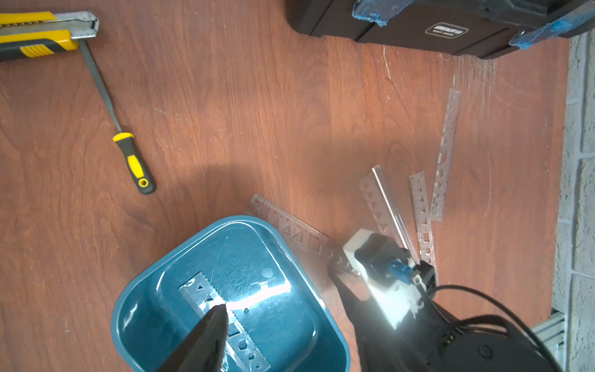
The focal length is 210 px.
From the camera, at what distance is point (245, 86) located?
0.25 m

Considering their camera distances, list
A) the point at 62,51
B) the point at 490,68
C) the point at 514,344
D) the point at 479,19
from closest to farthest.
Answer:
1. the point at 514,344
2. the point at 62,51
3. the point at 479,19
4. the point at 490,68

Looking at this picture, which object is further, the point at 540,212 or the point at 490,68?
the point at 540,212

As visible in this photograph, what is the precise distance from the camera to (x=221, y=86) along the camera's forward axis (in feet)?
0.81

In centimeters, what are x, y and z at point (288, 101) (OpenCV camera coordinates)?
(-0.7, -10.9, 27.1)

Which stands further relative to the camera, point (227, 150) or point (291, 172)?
point (291, 172)

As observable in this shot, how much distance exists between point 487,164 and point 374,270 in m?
0.36

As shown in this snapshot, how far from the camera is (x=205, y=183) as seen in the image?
0.813ft

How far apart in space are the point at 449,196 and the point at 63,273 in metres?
0.54

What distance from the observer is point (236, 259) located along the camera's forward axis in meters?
0.26

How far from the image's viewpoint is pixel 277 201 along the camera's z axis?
0.28m

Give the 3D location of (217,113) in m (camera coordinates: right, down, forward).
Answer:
(-0.090, -0.085, 0.247)

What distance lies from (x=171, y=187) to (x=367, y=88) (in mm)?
290

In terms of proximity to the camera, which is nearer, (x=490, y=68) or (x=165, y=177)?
(x=165, y=177)

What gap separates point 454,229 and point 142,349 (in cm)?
48.2

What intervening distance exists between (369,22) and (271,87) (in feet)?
0.44

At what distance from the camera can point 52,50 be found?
191mm

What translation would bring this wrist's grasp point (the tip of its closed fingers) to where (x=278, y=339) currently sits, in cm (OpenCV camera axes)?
(-2.0, 14.1, 19.1)

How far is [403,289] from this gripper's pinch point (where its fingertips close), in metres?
0.17

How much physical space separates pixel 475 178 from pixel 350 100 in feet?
0.96

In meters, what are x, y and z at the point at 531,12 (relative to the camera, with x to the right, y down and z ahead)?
(0.263, -0.184, 0.231)

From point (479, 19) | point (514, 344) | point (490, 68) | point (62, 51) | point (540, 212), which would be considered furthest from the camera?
point (540, 212)

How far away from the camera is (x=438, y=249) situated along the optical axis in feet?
1.22

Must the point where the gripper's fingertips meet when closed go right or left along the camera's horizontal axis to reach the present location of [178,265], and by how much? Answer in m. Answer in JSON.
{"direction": "left", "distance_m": 0.133}

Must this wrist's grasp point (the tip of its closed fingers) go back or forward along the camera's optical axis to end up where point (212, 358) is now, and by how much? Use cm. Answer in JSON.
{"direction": "back", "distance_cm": 2.1}

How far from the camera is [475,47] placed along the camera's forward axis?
316 mm

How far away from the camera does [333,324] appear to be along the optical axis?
241 millimetres
